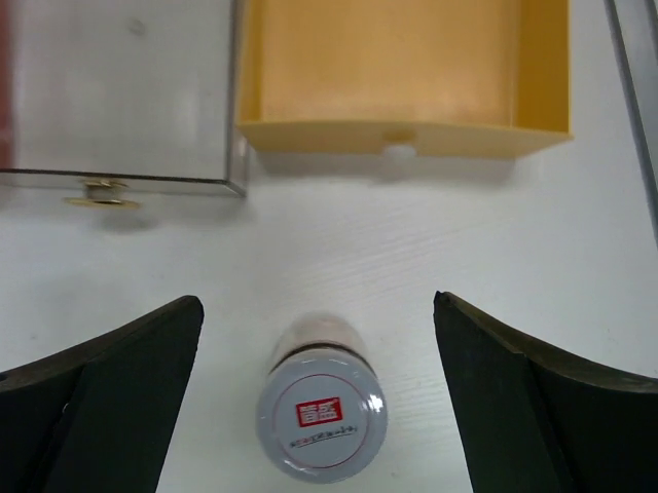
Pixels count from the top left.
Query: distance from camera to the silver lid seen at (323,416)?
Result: 18.6 cm
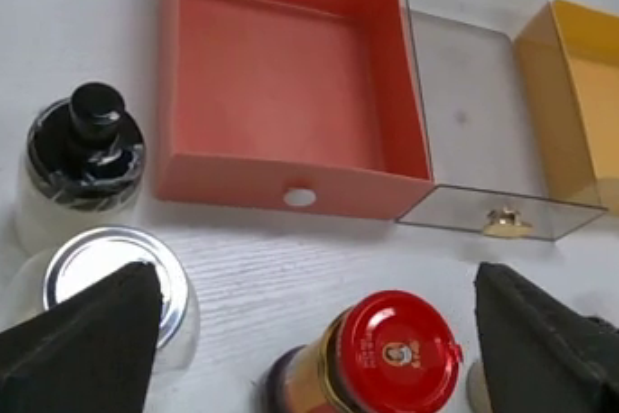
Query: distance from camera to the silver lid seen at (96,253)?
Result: 33.6 cm
